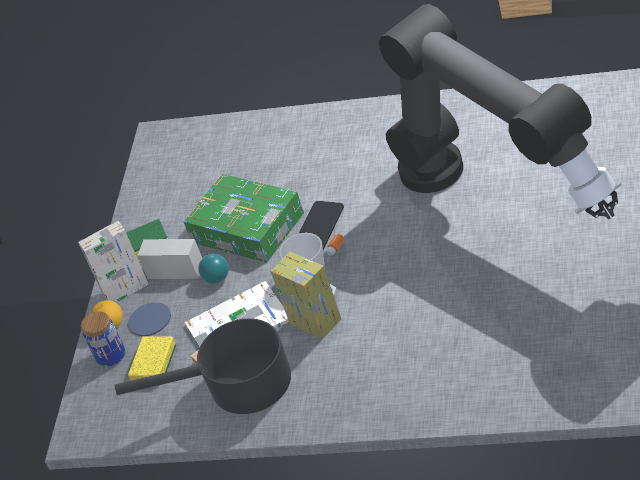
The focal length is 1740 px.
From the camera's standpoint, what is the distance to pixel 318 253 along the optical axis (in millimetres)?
3548

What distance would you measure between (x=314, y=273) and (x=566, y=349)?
0.511 meters

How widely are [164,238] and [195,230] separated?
0.241 ft

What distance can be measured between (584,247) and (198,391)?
830 mm

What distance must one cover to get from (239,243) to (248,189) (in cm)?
14.3

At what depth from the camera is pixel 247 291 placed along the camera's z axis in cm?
363.7

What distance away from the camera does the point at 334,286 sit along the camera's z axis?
11.734 feet

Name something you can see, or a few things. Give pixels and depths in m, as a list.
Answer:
- box [113,262]: 3.657 m
- jar [102,339]: 3.528 m

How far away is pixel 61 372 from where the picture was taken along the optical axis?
4.538 meters

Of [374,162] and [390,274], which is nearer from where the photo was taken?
[390,274]

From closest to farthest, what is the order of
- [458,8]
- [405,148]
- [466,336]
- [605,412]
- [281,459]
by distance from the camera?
[605,412] < [466,336] < [405,148] < [281,459] < [458,8]

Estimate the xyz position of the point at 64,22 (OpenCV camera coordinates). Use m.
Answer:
(-0.835, -0.711, 5.682)

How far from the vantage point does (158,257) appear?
12.112ft

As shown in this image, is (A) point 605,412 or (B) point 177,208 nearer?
(A) point 605,412

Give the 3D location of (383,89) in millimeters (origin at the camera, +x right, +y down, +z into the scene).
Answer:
(184, -437, 5050)

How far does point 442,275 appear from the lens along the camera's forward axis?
11.647 feet

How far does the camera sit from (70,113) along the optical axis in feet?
17.467

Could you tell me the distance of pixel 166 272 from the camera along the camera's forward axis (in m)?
3.722
